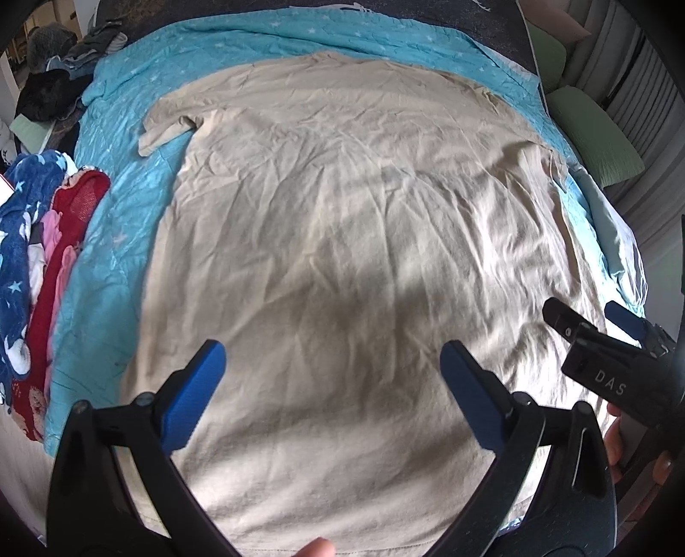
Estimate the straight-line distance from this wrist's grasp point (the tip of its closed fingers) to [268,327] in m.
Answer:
0.044

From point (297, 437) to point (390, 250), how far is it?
13.4cm

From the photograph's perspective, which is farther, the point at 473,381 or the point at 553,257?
the point at 553,257

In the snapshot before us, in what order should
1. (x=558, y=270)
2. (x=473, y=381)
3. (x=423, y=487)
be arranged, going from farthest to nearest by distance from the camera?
(x=558, y=270)
(x=423, y=487)
(x=473, y=381)

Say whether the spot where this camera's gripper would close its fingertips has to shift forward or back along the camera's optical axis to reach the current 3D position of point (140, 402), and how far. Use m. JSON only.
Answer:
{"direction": "back", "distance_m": 0.071}

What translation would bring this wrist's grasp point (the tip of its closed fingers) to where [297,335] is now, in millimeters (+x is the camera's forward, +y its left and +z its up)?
(22, 20, -2)

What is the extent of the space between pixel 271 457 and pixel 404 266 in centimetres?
14.7

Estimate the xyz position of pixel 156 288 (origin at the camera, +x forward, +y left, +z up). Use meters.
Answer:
(0.156, 0.123, -0.010)

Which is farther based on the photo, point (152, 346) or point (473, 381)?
point (152, 346)

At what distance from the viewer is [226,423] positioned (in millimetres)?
125

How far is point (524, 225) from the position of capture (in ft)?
0.716

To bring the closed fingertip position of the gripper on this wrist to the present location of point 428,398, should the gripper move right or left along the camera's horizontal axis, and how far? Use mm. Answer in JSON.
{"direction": "right", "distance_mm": 58}

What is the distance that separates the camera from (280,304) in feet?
0.523

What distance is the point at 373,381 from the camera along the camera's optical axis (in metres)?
0.142

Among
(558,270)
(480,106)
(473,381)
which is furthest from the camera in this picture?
(480,106)

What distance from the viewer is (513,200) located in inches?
9.06

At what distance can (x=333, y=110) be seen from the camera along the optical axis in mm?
262

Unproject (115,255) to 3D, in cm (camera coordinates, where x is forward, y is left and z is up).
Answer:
(18.0, 19.7, 1.6)

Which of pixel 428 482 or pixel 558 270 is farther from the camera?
pixel 558 270

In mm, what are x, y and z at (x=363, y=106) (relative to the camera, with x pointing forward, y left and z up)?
(272, -38, 200)

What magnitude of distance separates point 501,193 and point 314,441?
0.280 meters

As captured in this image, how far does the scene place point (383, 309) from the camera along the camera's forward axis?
0.532 feet

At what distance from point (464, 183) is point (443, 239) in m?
0.080

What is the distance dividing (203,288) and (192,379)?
0.094m

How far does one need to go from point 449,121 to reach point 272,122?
0.739ft

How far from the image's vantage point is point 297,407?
0.437 feet

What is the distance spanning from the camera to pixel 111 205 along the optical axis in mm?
221
